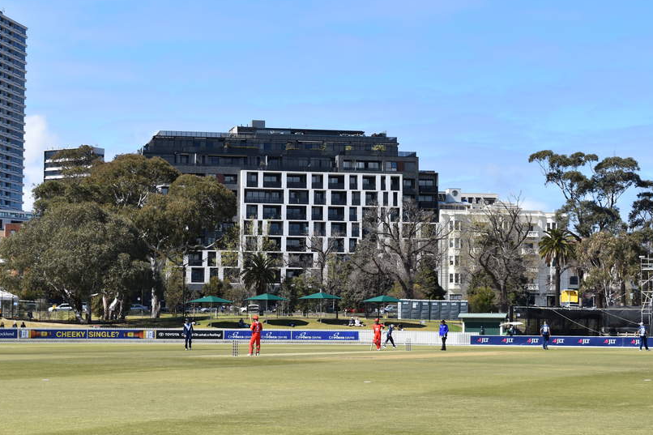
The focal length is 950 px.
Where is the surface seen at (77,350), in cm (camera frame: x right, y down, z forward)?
(-1503, 802, 5731)

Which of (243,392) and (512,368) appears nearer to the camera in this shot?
(243,392)

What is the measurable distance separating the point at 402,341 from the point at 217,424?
5981cm

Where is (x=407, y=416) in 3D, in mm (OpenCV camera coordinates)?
(1707, 4229, 20425)

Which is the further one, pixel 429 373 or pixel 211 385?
pixel 429 373

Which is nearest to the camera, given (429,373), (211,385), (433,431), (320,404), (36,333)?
(433,431)

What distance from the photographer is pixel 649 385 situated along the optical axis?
30.6 metres

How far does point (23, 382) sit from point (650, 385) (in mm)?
19623

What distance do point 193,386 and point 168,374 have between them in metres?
5.81

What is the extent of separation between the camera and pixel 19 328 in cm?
7347

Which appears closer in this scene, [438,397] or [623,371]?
[438,397]

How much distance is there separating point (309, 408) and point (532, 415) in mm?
4990

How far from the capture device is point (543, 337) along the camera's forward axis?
223 ft

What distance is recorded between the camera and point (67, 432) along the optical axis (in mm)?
17169

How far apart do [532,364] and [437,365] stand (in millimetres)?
5265

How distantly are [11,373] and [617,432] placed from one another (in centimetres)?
2279

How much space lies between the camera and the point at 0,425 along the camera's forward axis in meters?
18.1

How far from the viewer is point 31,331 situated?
2909 inches

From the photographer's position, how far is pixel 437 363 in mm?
45055

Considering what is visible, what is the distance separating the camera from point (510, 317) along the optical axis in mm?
80122

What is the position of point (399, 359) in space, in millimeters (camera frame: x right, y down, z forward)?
(3664, 7177, 48645)

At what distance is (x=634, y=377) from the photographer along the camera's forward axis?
3489cm

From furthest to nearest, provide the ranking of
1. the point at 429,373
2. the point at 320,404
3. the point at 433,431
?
the point at 429,373 → the point at 320,404 → the point at 433,431
